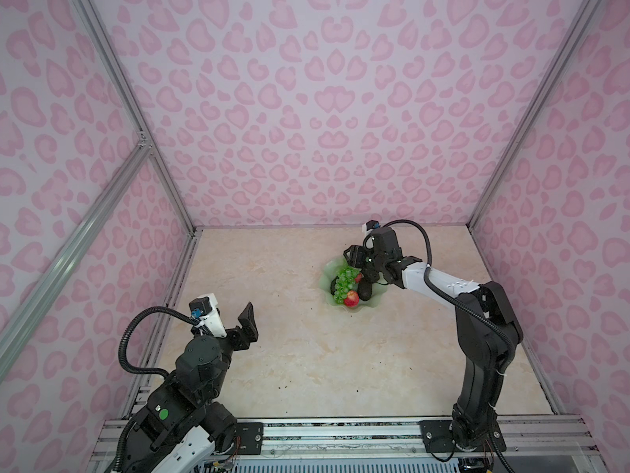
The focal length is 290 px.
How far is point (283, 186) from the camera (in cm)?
112.0
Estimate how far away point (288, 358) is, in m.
0.887
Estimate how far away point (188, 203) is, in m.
1.180
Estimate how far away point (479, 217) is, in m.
1.204
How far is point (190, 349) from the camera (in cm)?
49.1
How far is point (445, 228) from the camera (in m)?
1.226
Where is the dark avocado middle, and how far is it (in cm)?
(364, 290), 96.8 cm
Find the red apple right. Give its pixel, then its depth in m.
(352, 299), 0.961 m
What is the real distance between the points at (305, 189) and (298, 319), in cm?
48.7
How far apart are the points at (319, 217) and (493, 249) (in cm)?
69.0
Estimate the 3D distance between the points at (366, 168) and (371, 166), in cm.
2.1
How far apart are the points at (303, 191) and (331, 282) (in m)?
0.376
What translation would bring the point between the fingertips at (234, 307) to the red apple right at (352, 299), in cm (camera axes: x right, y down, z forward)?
31.2, 2.3, 26.5
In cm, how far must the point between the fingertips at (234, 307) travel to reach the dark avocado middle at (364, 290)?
44.5
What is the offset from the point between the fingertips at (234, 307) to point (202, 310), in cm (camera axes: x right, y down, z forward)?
-2.1, -2.0, -13.9
